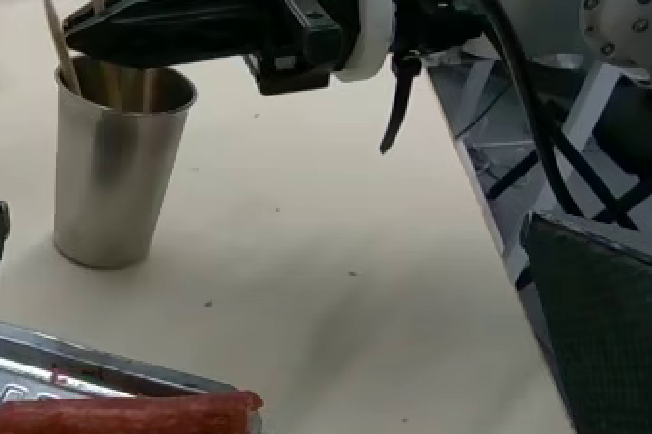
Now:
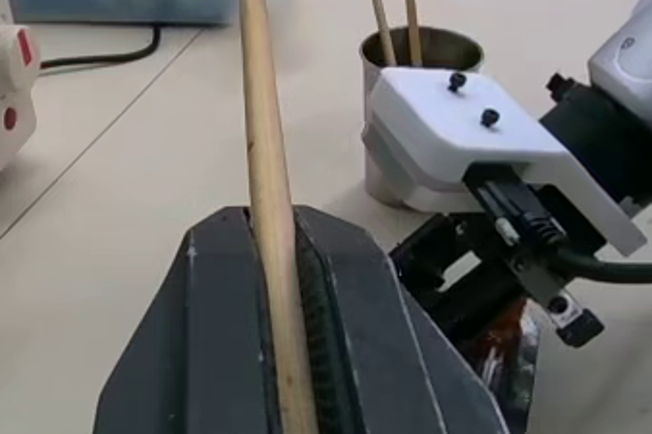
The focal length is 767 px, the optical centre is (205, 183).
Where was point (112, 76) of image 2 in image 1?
out of view
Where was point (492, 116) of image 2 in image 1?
moved
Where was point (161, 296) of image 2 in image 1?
on the gripper
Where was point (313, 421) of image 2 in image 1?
on the gripper
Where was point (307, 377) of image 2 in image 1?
on the gripper
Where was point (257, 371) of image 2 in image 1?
on the gripper
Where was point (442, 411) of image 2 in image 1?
on the gripper
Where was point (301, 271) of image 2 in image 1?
on the gripper
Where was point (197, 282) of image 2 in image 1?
on the gripper
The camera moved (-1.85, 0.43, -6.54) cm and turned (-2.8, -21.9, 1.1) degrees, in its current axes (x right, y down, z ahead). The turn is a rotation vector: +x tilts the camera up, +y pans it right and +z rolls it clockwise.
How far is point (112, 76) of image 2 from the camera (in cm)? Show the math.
Match in image 1: out of view, so can't triangulate
Depth ≈ 57.7 cm
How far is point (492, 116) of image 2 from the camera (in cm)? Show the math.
Match in image 1: it moved, so can't triangulate
Depth ≈ 23.4 cm
